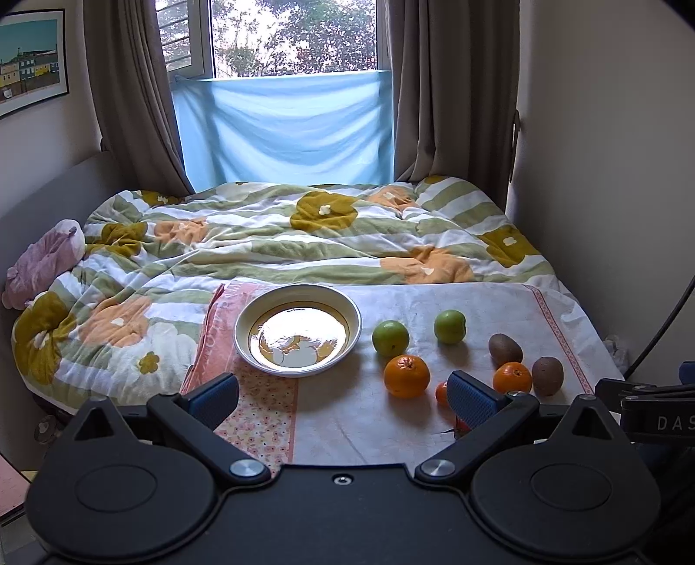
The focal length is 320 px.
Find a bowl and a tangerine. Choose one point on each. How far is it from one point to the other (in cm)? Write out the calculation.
Bowl: pixel (295, 330), depth ≈ 51.8 cm
Tangerine: pixel (406, 373), depth ≈ 40.0 cm
Gap in the image plane ≈ 16.3 cm
Depth gap = 51.8 - 40.0 = 11.8 cm
Straight-line distance = sqrt(gap in the image plane^2 + depth gap^2) = sqrt(16.3^2 + 11.8^2) = 20.1 cm
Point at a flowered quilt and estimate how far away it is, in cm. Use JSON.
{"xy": [117, 324], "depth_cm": 80.3}
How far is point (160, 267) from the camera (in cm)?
102.1
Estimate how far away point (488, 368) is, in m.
0.452
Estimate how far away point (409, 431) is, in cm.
38.1
